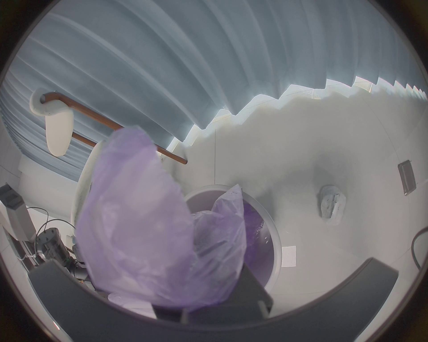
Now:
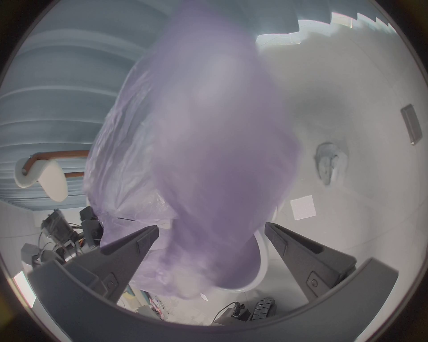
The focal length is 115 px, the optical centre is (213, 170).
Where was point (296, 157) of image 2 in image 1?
[302, 192]
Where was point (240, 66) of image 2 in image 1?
[268, 106]
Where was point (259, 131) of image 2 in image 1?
[273, 163]
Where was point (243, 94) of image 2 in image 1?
[266, 129]
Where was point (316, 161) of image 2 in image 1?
[318, 199]
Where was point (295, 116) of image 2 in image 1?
[306, 157]
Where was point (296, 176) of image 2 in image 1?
[298, 209]
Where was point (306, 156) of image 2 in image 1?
[310, 193]
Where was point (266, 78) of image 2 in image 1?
[288, 121]
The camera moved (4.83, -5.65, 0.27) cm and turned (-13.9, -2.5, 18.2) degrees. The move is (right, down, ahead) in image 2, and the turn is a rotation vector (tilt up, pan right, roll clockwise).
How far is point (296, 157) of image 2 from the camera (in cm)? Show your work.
In image 1: (302, 192)
Lens distortion: too large to triangulate
Estimated depth: about 29.0 cm
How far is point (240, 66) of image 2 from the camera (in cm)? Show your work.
In image 1: (268, 106)
Lens distortion: too large to triangulate
Estimated depth: about 38.0 cm
